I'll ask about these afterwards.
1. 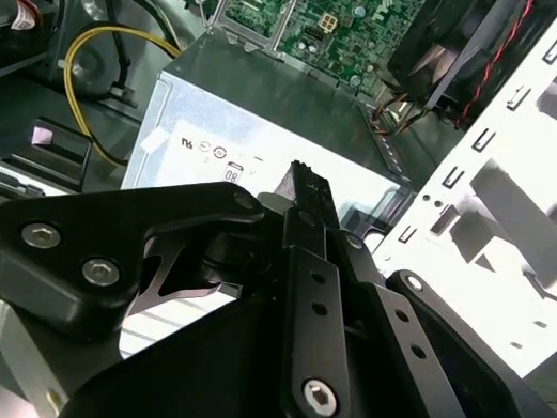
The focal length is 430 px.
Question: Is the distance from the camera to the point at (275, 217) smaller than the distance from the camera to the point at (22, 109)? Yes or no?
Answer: Yes

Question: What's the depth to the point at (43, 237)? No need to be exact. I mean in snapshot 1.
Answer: 75 mm

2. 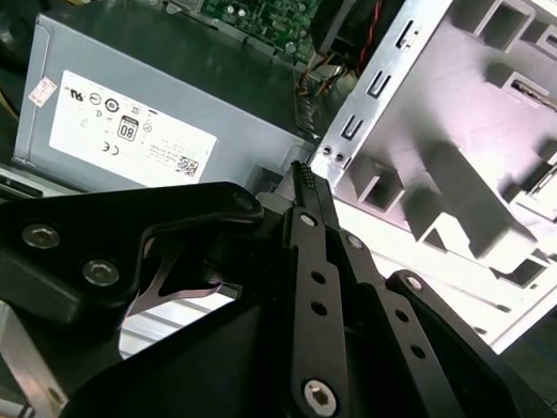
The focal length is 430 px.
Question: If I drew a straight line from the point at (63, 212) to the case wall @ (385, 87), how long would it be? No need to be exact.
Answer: 143 mm

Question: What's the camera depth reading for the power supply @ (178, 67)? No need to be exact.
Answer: 213 mm

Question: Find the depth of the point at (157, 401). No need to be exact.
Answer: 61 mm

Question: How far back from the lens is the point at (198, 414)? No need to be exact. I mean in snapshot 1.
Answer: 63 mm

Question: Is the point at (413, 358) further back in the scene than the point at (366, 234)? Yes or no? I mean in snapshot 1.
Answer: No

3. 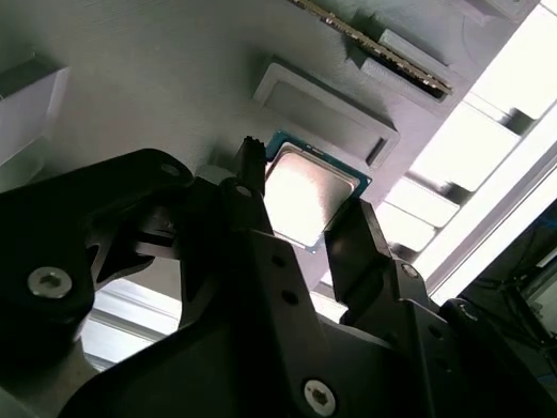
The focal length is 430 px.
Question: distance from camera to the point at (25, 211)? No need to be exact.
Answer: 78 mm

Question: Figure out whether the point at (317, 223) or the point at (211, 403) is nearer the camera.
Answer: The point at (211, 403)

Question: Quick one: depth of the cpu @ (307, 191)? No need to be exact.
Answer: 151 mm

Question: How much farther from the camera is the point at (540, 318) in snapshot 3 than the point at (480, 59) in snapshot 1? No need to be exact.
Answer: 1022 mm

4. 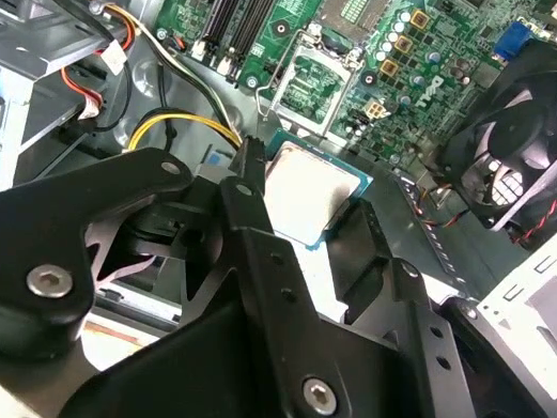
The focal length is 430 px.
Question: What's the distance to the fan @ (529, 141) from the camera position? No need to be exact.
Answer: 226 mm

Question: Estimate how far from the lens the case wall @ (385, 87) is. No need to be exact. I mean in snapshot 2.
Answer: 183 mm

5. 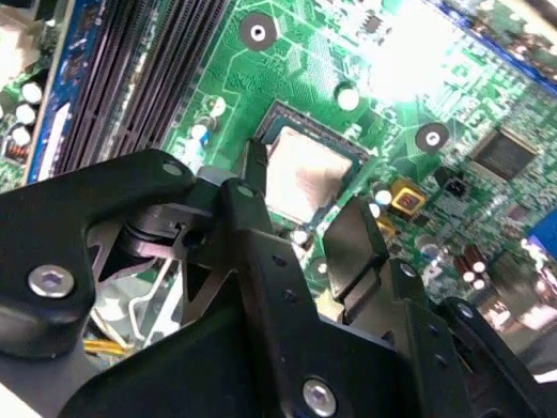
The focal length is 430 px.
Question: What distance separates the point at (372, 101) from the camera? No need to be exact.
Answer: 154 mm

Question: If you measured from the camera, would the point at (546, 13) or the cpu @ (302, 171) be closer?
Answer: The point at (546, 13)

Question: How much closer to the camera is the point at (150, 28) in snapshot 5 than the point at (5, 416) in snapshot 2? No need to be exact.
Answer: 689 mm

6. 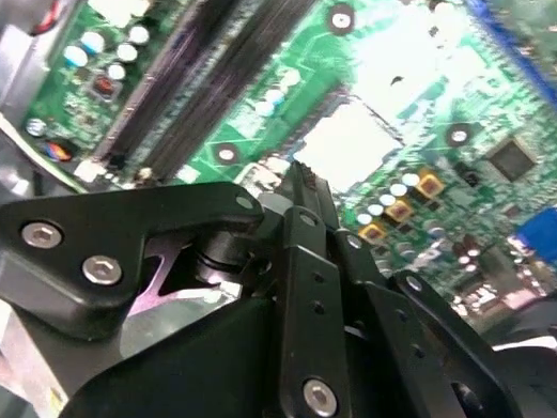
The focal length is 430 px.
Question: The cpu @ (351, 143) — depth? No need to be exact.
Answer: 189 mm

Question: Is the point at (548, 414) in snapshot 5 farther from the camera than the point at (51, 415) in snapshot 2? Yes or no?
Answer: Yes

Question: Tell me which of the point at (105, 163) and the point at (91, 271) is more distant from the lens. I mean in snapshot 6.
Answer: The point at (105, 163)

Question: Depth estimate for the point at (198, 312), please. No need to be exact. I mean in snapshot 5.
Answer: 102 mm

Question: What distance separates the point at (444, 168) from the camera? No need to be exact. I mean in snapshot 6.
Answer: 203 mm

